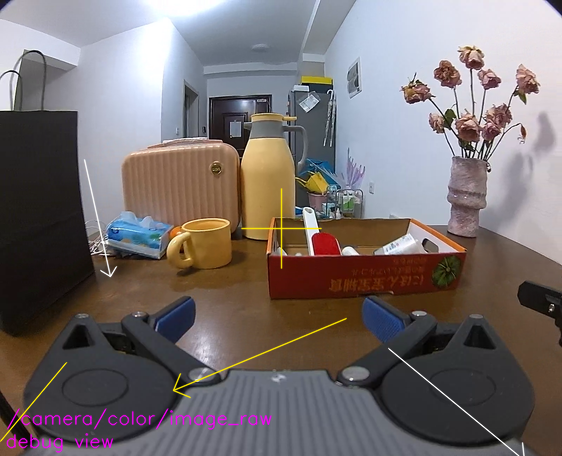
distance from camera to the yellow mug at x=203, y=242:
1.5 feet
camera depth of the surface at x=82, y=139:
7.9 feet
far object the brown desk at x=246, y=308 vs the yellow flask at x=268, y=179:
the yellow flask
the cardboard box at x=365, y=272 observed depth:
1.2 feet
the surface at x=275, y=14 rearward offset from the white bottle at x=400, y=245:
6.3 feet
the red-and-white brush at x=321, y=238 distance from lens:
1.6 feet
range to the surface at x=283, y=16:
7.8 feet
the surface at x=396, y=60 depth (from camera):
4.3 feet
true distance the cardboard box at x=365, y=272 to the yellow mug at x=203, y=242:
0.9 feet
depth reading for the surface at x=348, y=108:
8.0 feet
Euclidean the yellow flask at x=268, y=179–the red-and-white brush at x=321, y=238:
0.7 feet
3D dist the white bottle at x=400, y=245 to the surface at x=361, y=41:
7.5 feet
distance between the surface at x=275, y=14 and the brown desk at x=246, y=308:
11.0 feet
